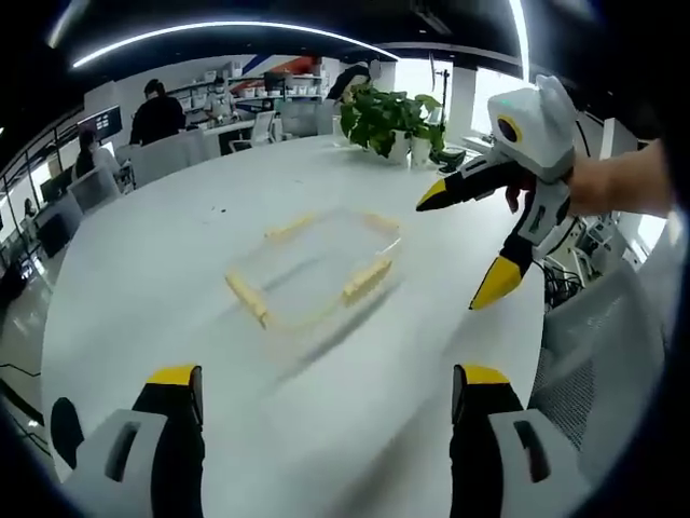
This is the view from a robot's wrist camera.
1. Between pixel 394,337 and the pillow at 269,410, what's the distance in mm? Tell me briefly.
I don't see a pillow.
2. Between pixel 394,176 and the white worktop at 162,259, what's closest to the camera? Answer in a sentence.
Of pixel 394,176 and the white worktop at 162,259, the shallower in depth is the white worktop at 162,259.
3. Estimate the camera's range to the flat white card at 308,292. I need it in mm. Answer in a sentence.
No flat white card in view, so I can't say.
